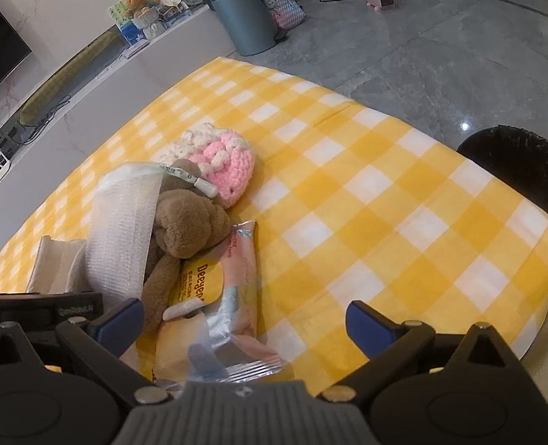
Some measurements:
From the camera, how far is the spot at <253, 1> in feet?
That's 4.1 ft.
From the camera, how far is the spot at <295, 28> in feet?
The camera is 4.9 ft from the spot at <295, 28>.
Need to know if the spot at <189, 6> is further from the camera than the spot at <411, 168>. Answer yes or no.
Yes.
